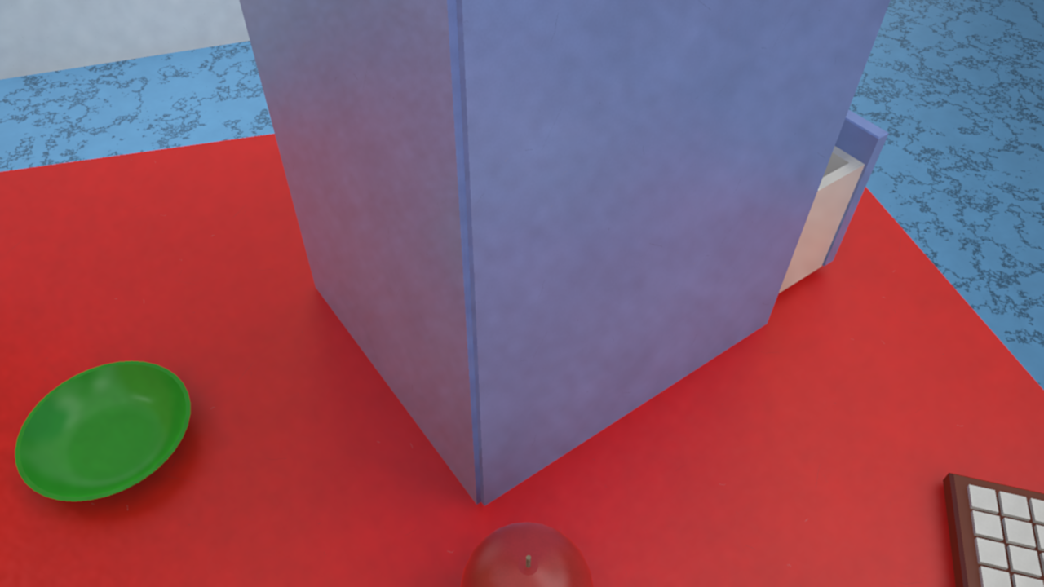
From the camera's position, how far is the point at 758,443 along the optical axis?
1.804ft

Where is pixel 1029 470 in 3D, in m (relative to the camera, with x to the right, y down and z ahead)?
(0.352, 0.122, 0.538)

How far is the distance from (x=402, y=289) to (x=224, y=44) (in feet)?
8.394

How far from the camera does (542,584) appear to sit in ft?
1.347

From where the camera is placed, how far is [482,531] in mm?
502

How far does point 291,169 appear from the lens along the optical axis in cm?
53.6

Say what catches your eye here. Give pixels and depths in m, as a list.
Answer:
- bowl (103, 430): 0.544 m

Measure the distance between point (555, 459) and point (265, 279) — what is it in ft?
0.958

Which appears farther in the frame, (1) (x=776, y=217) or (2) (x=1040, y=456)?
(2) (x=1040, y=456)

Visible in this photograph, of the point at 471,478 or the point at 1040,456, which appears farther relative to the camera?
the point at 1040,456

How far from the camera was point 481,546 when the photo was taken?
43.6 cm

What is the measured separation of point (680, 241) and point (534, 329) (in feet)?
0.346

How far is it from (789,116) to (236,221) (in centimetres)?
48.4

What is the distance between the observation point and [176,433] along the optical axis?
533mm

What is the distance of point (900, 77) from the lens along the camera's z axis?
2.585 meters

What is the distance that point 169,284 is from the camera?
0.645m

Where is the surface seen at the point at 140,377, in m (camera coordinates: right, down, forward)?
(-0.276, 0.060, 0.562)

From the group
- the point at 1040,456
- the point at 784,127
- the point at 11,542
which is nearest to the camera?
the point at 784,127
